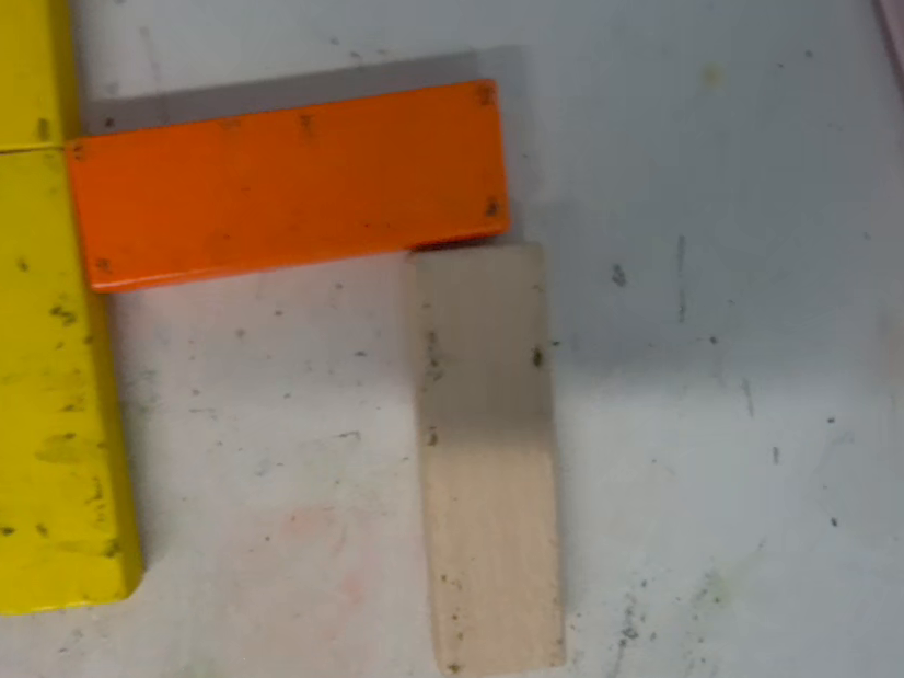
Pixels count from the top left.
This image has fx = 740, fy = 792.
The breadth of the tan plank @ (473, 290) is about 2.9 centimeters.
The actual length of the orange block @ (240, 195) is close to 8.9 centimeters.
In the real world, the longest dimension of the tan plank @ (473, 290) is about 8.8 centimeters.
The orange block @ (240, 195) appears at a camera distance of 15.4 centimeters.
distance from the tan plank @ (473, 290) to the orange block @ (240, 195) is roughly 5.2 centimeters
